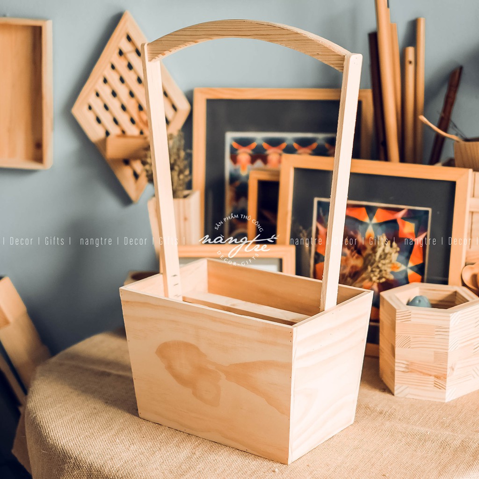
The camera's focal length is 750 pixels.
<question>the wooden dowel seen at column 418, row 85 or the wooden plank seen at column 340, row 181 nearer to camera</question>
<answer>wooden plank</answer>
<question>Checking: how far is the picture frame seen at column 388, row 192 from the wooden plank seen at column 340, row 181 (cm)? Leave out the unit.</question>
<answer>27.1</answer>
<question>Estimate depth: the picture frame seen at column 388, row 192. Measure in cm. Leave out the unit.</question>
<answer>102.7</answer>
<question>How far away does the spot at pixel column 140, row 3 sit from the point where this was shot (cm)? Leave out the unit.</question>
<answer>117.6</answer>
